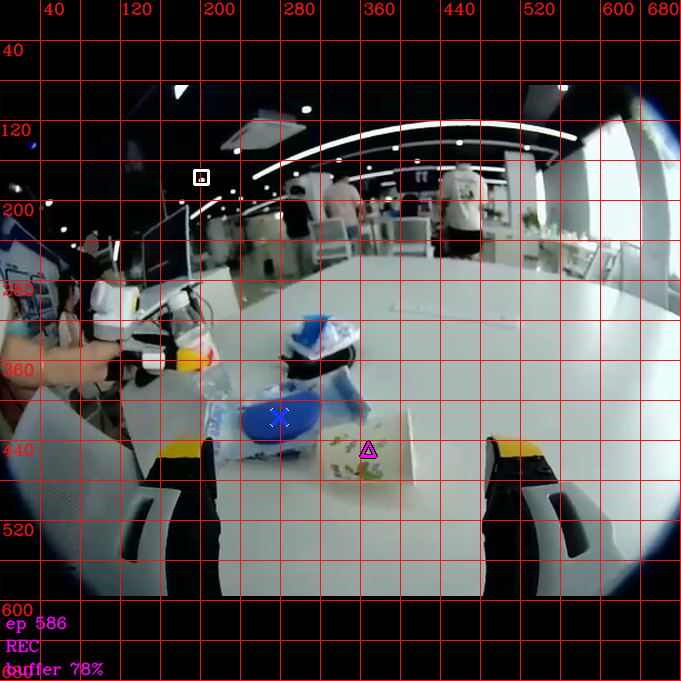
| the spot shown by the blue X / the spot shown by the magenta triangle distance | 5.6 inches. |
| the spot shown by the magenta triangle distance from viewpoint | 6.7 inches. |
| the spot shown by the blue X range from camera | 10.8 inches. |
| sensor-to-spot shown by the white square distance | 132.6 inches. |
